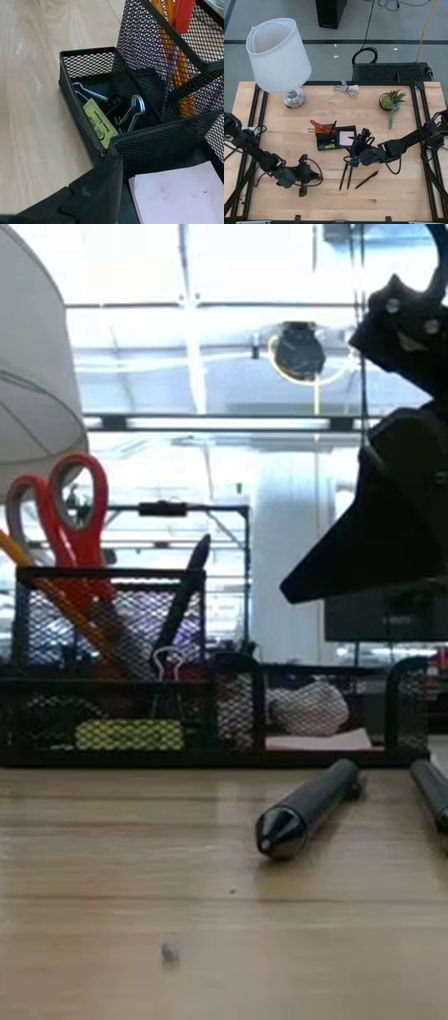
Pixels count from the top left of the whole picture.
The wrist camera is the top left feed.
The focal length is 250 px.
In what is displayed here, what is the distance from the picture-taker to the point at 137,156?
0.584 ft

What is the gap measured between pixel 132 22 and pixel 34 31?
139 millimetres

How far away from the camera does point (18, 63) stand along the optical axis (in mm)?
258

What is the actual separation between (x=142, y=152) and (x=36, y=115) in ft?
0.326

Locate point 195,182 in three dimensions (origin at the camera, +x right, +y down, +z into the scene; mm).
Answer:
(66, 56, 191)

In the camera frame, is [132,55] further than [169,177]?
Yes

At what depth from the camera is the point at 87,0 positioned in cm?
36.6

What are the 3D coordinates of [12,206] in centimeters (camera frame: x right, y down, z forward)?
(-6.4, 6.2, 17.0)

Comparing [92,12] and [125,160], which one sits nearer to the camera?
[125,160]

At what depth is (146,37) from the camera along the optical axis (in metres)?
0.191

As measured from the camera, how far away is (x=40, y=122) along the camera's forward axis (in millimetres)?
217

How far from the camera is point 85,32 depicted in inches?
12.39

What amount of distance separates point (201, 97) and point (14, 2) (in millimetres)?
268

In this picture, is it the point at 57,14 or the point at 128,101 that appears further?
the point at 57,14

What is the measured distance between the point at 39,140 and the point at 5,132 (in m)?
0.025

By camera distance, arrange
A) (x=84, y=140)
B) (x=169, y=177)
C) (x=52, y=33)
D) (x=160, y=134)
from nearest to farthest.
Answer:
(x=160, y=134), (x=169, y=177), (x=84, y=140), (x=52, y=33)

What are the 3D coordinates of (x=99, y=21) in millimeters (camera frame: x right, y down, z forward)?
(-14, -118, 337)

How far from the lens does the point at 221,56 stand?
0.179 m

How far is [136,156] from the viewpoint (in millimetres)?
178

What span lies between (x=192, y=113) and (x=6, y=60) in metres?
0.184

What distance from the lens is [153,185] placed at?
18.1 centimetres

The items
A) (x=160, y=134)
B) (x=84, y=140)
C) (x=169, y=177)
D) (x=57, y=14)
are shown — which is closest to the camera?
(x=160, y=134)

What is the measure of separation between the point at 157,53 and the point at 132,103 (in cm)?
4.2
